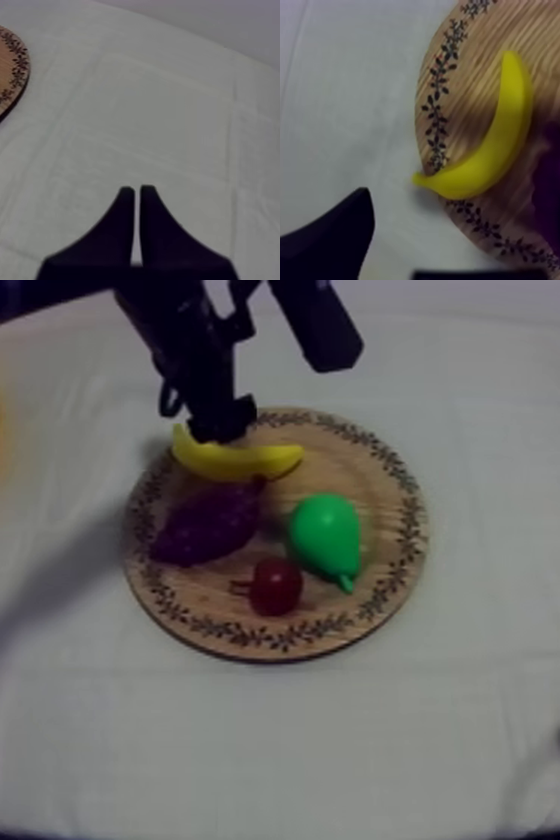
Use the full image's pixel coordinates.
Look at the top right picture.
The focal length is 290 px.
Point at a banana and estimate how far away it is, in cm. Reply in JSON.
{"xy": [499, 133], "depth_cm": 24.3}
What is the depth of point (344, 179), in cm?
35.2
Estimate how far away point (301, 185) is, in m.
0.38
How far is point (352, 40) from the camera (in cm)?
32.0
